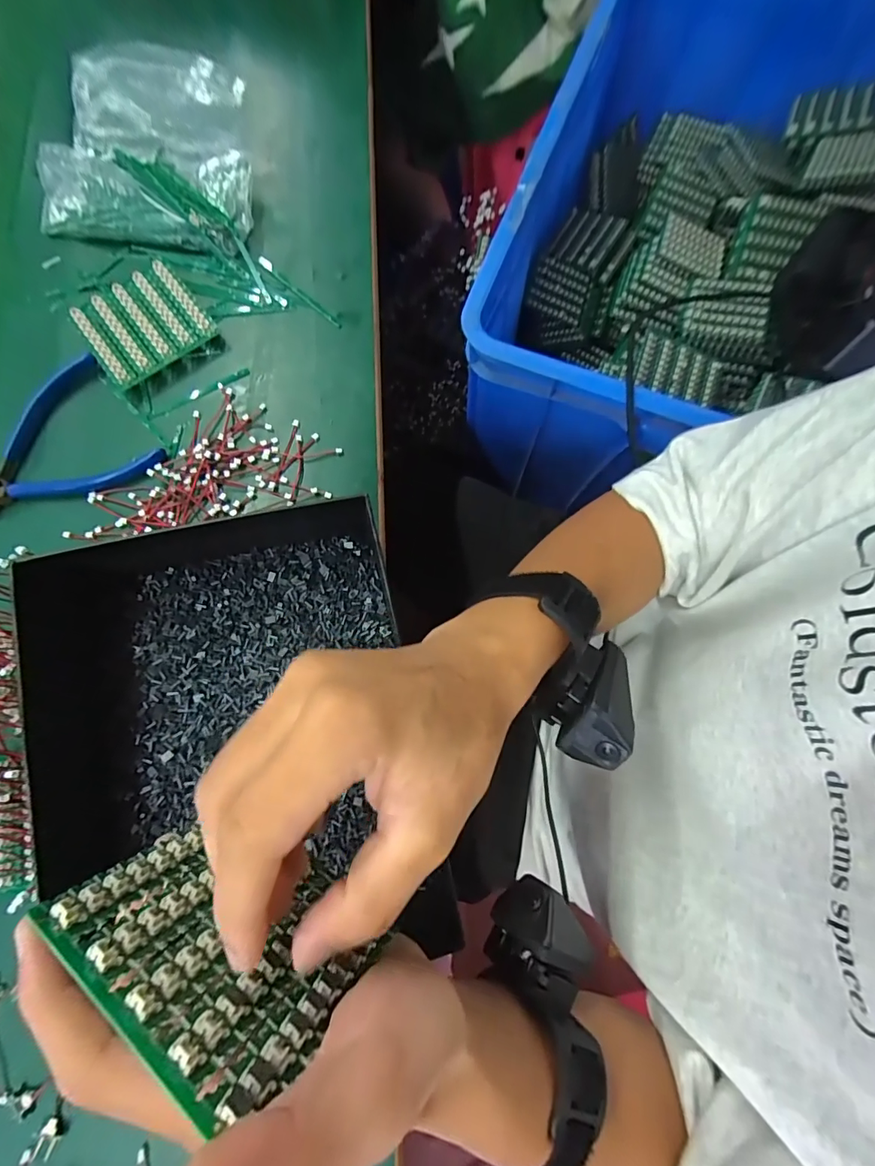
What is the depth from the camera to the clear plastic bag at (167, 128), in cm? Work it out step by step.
Edge pixels: (36, 165), (251, 166)
Actual size parallel to the image plane ~ 17.1 cm
Apparent size = sqrt((251 - 36)**2 + (166 - 165)**2) = 215 px
Focal length ~ 460 px
Depth = focal length * actual size / apparent size = 460 * 17.1 / 215 = 36.6 cm
